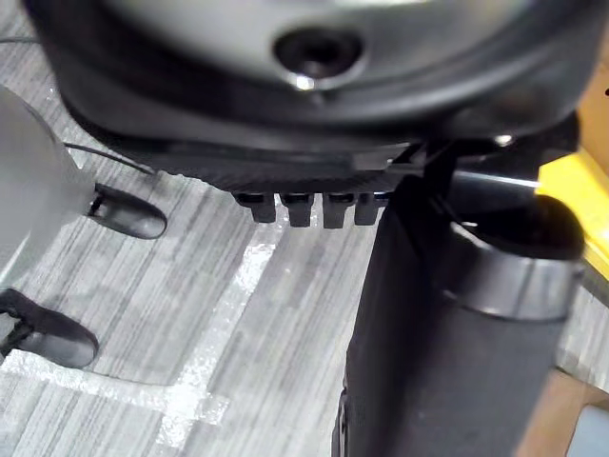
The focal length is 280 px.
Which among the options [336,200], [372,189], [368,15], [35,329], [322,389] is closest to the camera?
[368,15]

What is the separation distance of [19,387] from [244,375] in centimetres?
42.4

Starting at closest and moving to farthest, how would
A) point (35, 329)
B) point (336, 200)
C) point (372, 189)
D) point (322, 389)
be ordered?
point (372, 189)
point (336, 200)
point (35, 329)
point (322, 389)

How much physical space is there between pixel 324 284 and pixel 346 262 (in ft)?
0.241

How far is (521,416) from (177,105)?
0.264ft

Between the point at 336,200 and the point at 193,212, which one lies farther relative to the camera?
the point at 193,212

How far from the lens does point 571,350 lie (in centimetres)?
95.7

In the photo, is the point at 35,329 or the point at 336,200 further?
the point at 35,329

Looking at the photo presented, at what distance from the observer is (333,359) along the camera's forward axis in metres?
0.670

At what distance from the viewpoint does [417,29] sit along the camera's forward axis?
0.132ft

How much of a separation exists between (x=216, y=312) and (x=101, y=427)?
0.312 meters

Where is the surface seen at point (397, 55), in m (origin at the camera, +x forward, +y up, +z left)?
(0.042, 0.028, -0.012)

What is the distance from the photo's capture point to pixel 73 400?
545mm

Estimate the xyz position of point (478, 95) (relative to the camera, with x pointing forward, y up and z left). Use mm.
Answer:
(44, 23, -25)

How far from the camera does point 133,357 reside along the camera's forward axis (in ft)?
1.868

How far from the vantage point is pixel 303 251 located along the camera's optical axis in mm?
645

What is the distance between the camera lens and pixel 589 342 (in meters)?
0.963

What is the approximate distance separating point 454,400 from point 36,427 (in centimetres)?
81.7

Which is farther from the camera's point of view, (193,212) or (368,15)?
(193,212)

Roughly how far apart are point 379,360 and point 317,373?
2.186 ft

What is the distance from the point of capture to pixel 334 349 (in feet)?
2.198

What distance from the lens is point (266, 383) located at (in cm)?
63.3

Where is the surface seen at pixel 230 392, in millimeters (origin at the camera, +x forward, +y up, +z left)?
(612, -323, 188)
